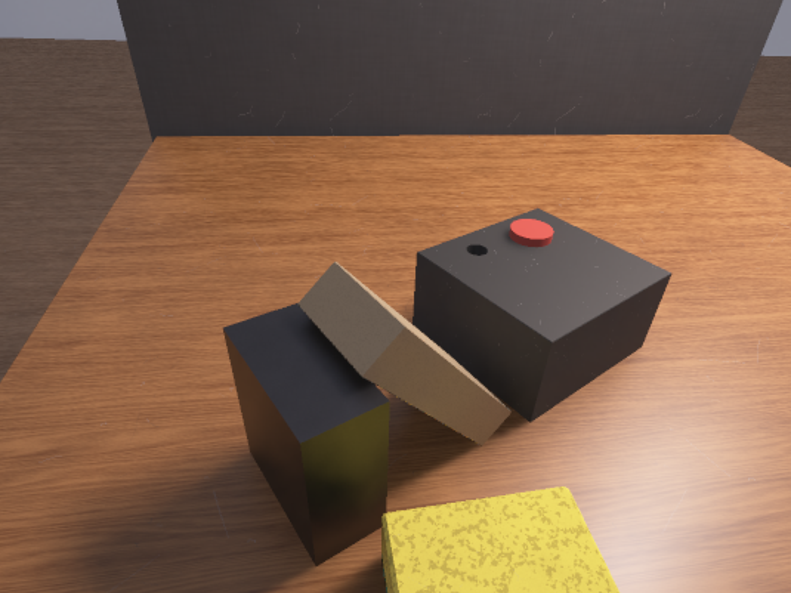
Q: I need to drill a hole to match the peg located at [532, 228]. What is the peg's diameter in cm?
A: 3.4
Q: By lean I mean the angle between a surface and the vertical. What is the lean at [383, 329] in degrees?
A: 50
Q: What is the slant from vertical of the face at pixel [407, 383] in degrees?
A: 0
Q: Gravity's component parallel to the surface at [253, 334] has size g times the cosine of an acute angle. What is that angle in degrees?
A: 90
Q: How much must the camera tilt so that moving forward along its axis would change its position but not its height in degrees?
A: 35
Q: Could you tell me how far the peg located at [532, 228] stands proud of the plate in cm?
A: 0.7
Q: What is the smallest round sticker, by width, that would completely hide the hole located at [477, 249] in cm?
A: 1.7
